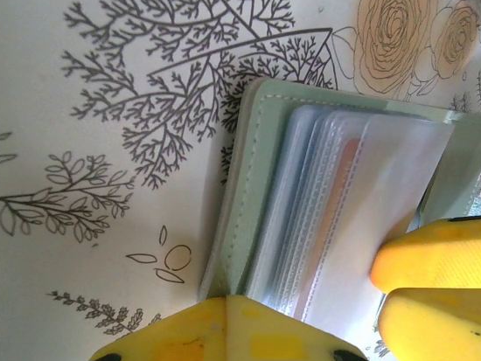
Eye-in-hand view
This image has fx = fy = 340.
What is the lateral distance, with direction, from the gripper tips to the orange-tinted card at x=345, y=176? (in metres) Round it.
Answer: right: 0.03
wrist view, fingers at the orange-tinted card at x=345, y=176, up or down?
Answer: up
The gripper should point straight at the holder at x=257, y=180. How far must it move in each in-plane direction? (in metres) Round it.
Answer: right: 0.01, then up: 0.04
